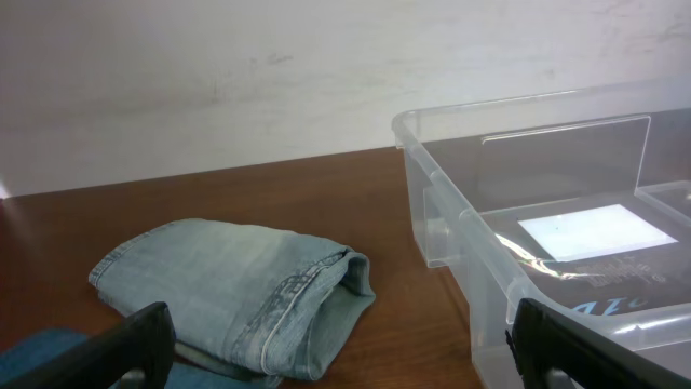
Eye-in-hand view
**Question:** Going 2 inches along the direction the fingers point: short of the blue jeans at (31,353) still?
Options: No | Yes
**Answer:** Yes

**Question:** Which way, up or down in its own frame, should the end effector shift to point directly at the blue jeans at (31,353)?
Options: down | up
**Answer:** down

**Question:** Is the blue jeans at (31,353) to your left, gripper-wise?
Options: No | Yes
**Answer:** Yes

